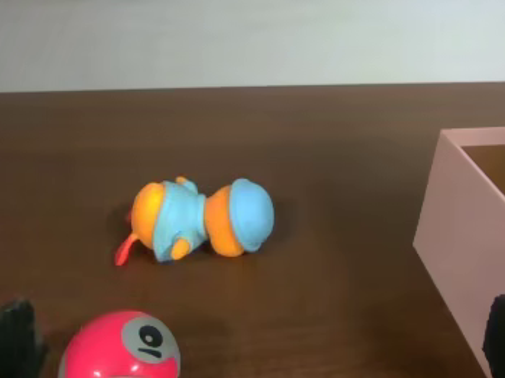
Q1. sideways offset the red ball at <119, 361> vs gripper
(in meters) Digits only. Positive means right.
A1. -0.07

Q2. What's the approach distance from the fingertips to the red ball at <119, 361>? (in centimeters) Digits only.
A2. 8

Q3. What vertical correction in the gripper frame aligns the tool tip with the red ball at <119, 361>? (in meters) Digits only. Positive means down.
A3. 0.11

